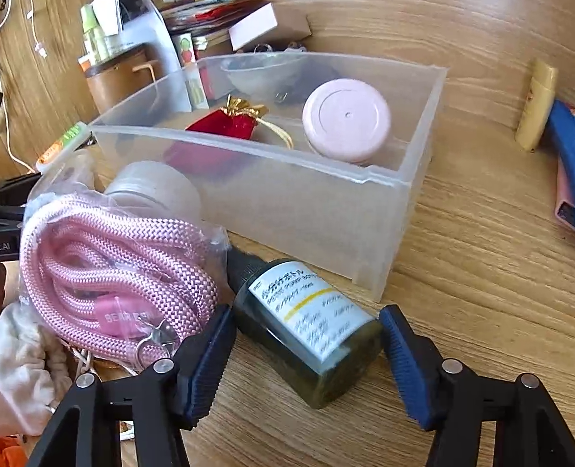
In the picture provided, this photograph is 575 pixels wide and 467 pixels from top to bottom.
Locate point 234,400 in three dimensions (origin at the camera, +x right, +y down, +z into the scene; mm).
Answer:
(-25, 77, 113)

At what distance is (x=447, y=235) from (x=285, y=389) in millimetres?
132

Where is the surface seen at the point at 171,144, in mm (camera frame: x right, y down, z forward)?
(-62, -47, 136)

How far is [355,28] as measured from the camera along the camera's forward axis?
0.883ft

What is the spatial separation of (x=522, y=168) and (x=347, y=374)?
0.252 m

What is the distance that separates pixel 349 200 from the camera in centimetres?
9.9

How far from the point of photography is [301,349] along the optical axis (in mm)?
90

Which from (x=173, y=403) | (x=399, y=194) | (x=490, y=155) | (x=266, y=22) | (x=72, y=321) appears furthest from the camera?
(x=266, y=22)

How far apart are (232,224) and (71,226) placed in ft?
0.319

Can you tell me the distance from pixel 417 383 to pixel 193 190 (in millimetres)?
144

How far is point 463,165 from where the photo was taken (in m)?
0.203

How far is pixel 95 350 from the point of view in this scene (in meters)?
0.110

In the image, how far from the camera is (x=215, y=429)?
104 millimetres

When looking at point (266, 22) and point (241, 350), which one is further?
point (266, 22)

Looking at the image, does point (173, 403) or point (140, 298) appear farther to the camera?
point (140, 298)

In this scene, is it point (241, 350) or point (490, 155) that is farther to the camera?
point (490, 155)

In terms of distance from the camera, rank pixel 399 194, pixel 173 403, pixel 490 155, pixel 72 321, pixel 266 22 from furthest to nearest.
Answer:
pixel 266 22, pixel 490 155, pixel 72 321, pixel 399 194, pixel 173 403

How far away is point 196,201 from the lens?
15.6 centimetres

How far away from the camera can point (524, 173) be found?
189mm

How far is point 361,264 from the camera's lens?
0.128m

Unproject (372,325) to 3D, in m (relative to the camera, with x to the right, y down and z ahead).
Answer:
(0.030, 0.033, 0.094)

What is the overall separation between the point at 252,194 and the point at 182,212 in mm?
42

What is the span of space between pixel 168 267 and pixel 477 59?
347 millimetres
